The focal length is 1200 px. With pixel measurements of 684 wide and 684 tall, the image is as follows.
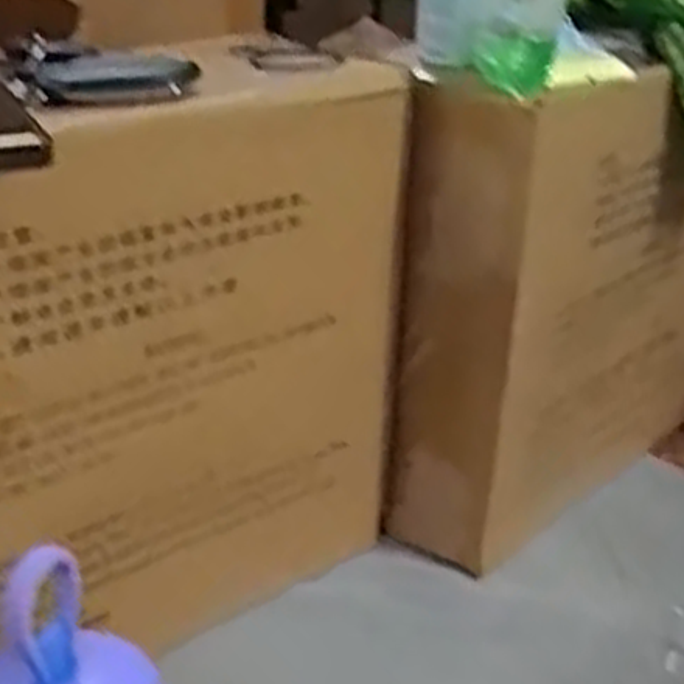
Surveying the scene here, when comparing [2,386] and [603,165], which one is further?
[603,165]

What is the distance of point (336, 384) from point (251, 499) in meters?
0.074

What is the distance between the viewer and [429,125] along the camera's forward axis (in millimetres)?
609

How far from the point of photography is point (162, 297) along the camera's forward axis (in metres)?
0.531

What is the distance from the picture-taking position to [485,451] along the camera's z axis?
65.0 centimetres

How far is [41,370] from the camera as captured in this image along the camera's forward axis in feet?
1.642

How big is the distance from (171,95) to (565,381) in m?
0.290

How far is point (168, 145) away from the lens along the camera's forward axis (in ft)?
1.640

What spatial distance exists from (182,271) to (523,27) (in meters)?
0.211

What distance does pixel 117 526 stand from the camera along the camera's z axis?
0.563 metres

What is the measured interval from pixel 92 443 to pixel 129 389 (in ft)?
0.094

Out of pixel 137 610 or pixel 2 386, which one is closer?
pixel 2 386

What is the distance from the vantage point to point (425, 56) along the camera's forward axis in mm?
620

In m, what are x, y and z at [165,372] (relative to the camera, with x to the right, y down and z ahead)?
(-0.080, 0.014, 0.549)

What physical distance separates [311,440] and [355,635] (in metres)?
0.103

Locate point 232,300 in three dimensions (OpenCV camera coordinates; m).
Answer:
(-0.051, -0.019, 0.560)

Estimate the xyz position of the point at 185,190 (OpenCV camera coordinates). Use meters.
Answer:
(-0.066, -0.065, 0.514)

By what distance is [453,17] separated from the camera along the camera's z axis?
0.599 m

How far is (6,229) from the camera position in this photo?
46.7cm

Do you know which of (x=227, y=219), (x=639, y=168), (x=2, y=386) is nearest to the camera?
(x=2, y=386)

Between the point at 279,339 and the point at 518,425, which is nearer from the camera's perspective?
the point at 279,339

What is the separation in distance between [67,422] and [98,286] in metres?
0.062

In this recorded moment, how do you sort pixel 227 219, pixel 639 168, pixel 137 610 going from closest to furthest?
pixel 227 219
pixel 137 610
pixel 639 168
